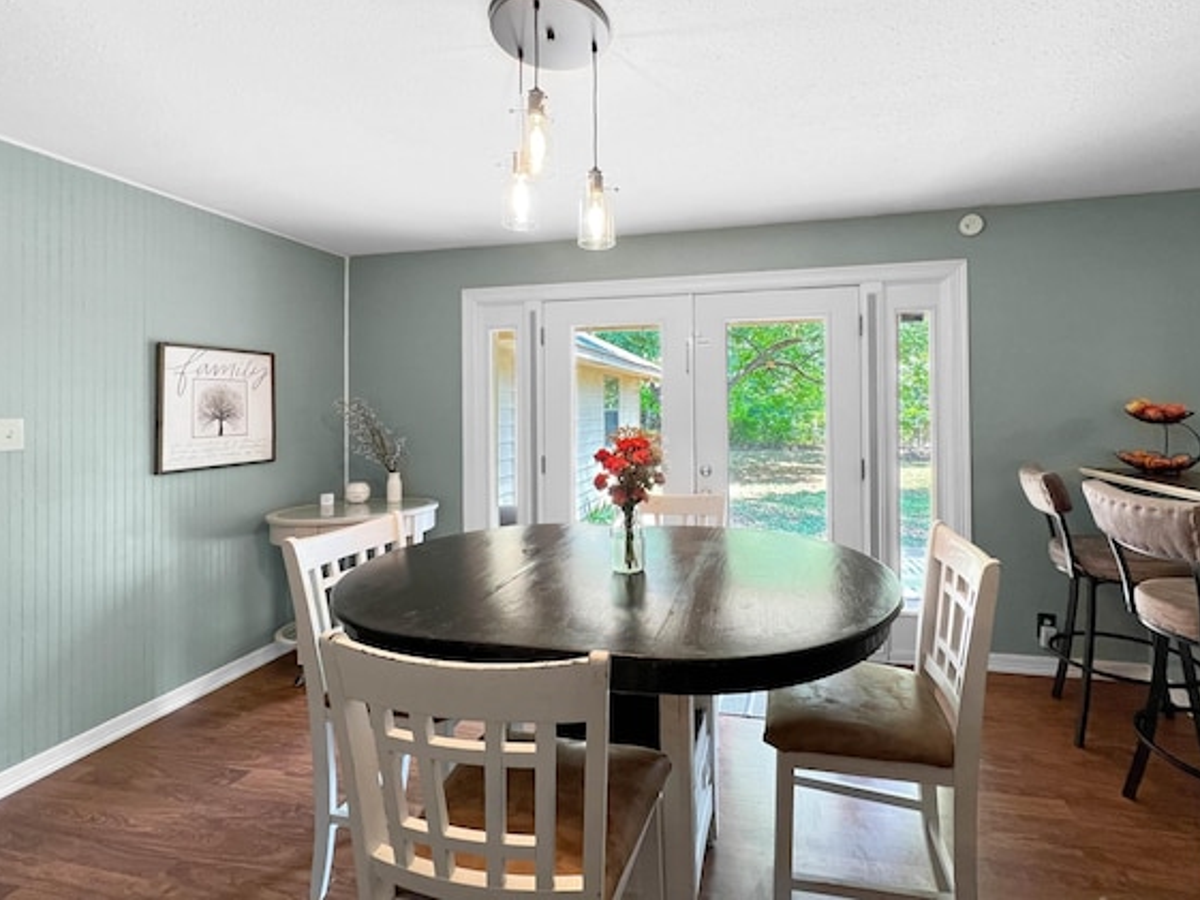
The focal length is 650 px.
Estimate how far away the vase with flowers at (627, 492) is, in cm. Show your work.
Edge pixels: (628, 427), (627, 573)
True size: about 37.2 cm
Apparent size = sqrt((628 - 627)^2 + (573 - 427)^2) = 146 px
Distance from the camera = focal length * true size / apparent size = 650 * 37.2 / 146 = 165.6 cm
